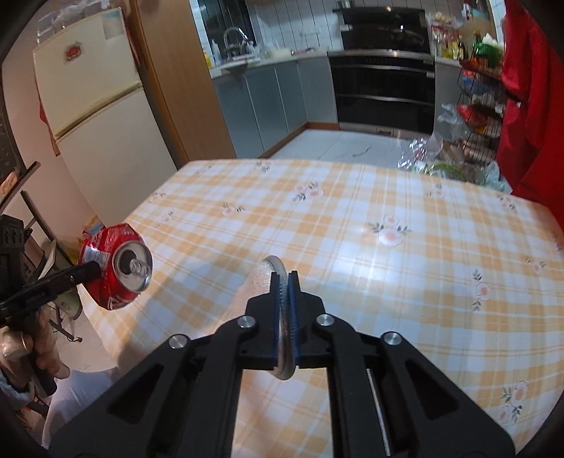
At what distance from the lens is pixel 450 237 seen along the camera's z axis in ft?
0.90

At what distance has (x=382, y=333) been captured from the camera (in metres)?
0.21

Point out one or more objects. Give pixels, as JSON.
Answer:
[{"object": "cream fridge", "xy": [94, 105]}]

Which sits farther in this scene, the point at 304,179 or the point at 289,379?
the point at 304,179

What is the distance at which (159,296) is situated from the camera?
310 mm

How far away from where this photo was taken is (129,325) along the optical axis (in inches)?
10.72

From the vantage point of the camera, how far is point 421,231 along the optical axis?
0.30 meters

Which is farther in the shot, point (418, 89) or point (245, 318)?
point (418, 89)

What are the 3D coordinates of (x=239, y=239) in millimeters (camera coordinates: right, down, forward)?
(-74, 23, 372)

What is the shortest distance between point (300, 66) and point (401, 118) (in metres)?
1.02

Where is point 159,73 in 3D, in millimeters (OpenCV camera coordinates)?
(-553, -689, 679)

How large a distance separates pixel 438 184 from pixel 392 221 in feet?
0.57

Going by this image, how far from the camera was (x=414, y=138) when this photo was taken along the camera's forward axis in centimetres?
154.7

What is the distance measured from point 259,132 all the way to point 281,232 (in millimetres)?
1342

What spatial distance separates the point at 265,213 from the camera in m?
0.41

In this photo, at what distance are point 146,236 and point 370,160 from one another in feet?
4.67

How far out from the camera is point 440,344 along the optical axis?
173 mm

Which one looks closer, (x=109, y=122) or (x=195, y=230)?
(x=195, y=230)
